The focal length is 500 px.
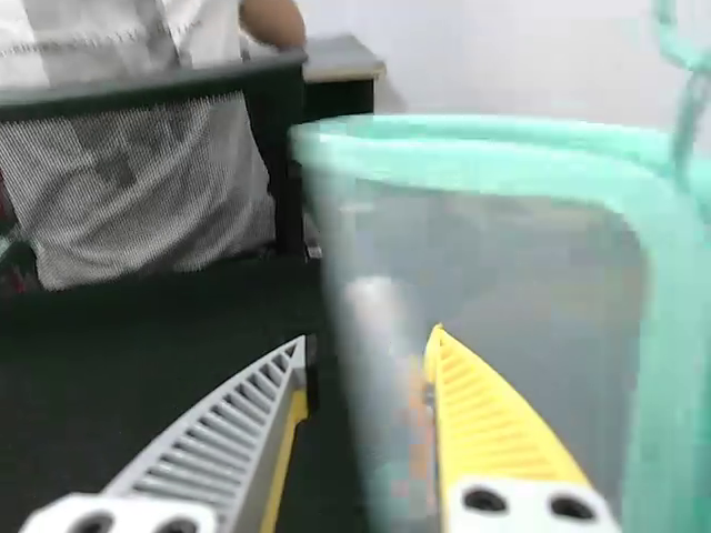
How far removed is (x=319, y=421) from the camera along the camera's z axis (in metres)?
0.396

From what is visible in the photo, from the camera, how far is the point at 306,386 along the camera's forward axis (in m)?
0.126

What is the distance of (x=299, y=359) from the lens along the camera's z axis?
5.09 inches

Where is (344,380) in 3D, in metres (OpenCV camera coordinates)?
(-0.008, 0.090, 0.432)

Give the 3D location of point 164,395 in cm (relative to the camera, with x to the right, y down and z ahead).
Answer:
(-17.2, 10.9, 45.8)

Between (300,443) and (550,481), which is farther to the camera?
(300,443)

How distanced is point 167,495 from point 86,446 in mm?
400

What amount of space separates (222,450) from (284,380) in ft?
0.088

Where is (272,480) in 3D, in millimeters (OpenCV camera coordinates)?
(-16, 41, 102)

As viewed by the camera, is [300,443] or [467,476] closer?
[467,476]

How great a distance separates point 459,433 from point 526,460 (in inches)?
0.53

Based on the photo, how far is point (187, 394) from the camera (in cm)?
45.4

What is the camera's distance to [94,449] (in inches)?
16.34

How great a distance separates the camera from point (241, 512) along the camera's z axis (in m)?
0.084

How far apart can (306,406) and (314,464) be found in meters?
0.255

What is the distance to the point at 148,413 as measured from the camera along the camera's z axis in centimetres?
44.2

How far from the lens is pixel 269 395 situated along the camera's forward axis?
0.380ft

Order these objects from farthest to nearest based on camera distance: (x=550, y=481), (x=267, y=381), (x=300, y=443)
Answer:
(x=300, y=443), (x=267, y=381), (x=550, y=481)

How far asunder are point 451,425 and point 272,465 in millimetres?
37

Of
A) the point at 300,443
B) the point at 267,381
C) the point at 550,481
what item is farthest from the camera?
the point at 300,443

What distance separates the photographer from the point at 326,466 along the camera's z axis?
0.355 metres
